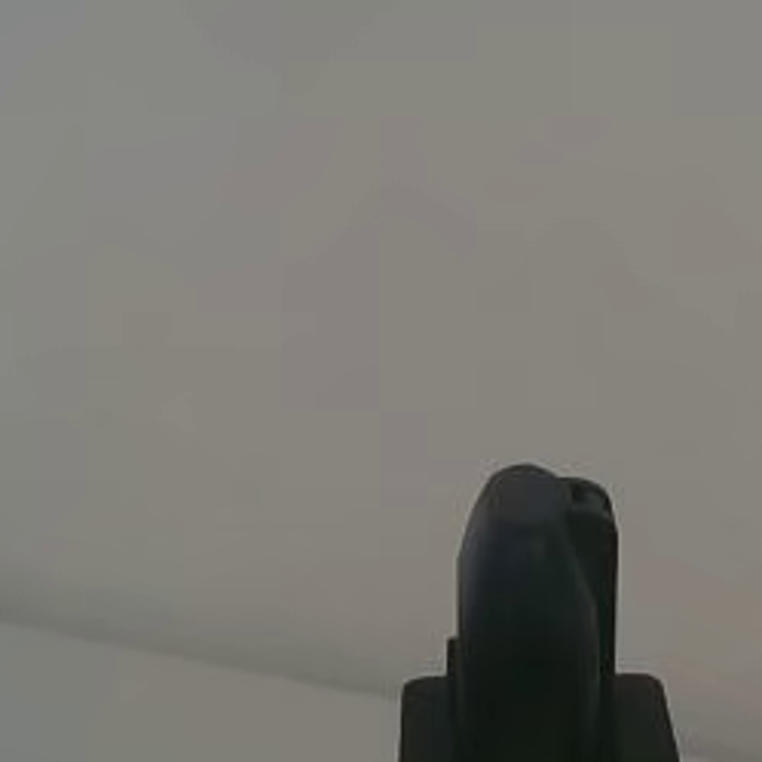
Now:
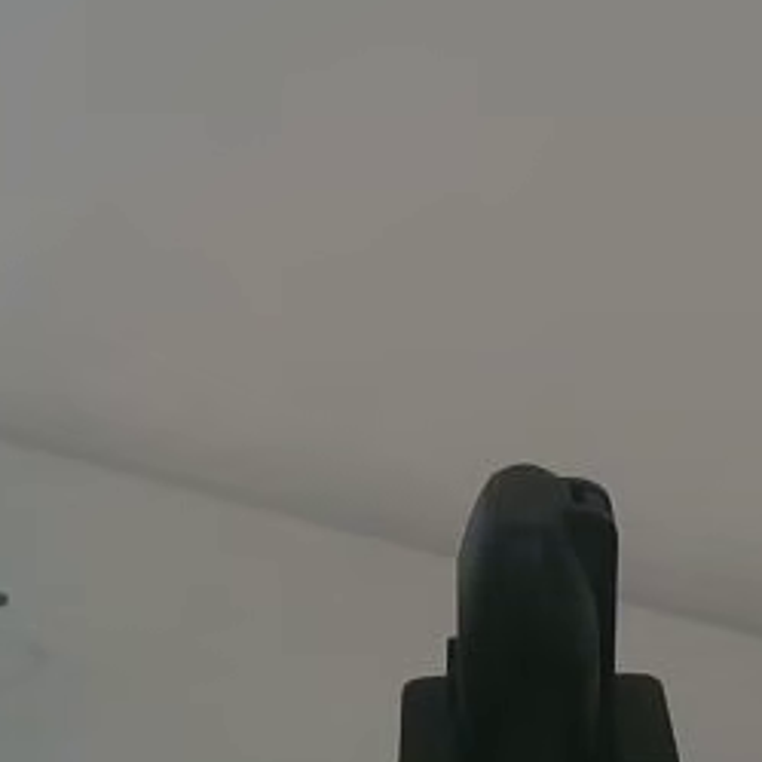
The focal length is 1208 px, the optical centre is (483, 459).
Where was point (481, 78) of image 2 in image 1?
[386, 294]
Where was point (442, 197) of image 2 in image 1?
[355, 392]
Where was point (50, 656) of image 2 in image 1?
out of view
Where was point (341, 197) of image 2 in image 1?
[266, 392]
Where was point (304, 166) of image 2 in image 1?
[233, 366]
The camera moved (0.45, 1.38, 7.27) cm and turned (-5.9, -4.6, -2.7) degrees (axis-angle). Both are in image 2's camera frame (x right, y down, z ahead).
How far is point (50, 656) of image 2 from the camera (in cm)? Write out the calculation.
Match in image 1: out of view, so can't triangulate
Depth by eye: about 43.9 cm
